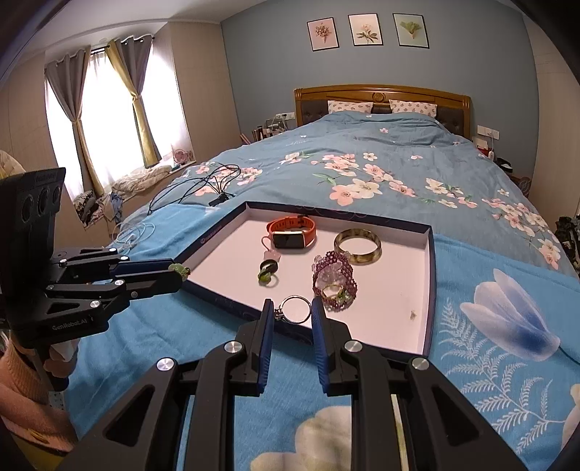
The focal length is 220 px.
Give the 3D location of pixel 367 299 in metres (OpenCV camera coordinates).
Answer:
(0.078, 0.050, 0.216)

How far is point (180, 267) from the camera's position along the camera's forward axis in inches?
6.33

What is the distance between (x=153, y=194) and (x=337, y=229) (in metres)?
2.204

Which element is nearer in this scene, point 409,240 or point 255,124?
point 409,240

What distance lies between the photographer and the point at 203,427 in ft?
0.138

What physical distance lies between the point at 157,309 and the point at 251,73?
2.915 meters

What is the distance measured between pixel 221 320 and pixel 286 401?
0.112 m

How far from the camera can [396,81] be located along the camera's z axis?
1459 millimetres

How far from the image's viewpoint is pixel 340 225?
310 mm

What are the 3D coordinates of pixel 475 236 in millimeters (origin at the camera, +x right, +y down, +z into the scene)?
(416, -33, 375)

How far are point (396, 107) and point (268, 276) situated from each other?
2.007 meters

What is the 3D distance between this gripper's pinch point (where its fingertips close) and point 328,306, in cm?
9.6

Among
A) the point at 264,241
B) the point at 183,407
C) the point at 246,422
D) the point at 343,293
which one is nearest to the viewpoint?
the point at 183,407

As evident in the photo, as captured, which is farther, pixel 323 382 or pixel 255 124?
pixel 255 124

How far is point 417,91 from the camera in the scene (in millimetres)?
1367

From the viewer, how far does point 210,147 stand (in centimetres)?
236.9

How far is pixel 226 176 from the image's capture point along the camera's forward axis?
0.942 meters

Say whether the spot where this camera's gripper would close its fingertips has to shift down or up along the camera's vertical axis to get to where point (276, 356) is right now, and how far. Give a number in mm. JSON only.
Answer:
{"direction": "down", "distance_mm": 57}

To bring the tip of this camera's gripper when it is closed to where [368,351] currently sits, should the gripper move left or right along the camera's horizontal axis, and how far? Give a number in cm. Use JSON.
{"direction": "right", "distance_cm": 2.9}

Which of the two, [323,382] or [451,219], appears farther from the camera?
[451,219]

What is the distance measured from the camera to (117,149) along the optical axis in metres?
1.679

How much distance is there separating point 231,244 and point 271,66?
264.8 centimetres

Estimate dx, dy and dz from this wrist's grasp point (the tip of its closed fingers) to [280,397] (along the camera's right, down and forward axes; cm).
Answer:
(-0.9, 8.0, 2.0)

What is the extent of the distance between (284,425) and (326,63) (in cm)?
257.0

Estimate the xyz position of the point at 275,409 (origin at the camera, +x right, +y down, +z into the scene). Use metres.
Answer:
(-0.012, 0.124, 0.141)

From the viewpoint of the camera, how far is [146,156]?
1.958 metres

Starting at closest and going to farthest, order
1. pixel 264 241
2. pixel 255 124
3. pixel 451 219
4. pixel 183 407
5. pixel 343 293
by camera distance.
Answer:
pixel 183 407, pixel 343 293, pixel 264 241, pixel 451 219, pixel 255 124
